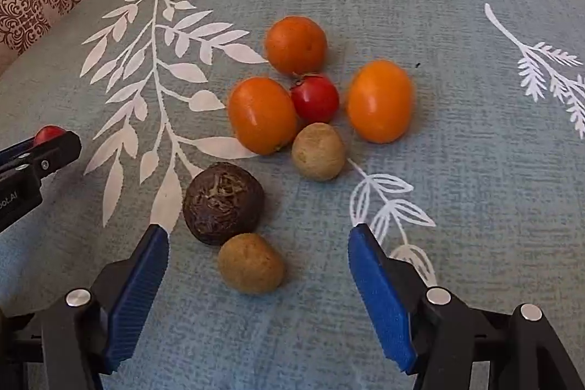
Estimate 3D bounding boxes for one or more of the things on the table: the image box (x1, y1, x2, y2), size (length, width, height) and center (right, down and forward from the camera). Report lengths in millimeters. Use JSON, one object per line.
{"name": "small brown potato", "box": [218, 233, 285, 294], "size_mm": [26, 22, 21], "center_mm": [-16, 31, 140]}
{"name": "small brown potato", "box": [291, 123, 346, 182], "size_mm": [23, 22, 22], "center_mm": [13, -17, 160]}
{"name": "orange fruit", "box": [346, 61, 415, 144], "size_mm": [34, 31, 30], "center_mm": [45, -41, 163]}
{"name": "orange fruit", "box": [227, 77, 297, 155], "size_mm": [32, 32, 30], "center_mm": [-14, -37, 171]}

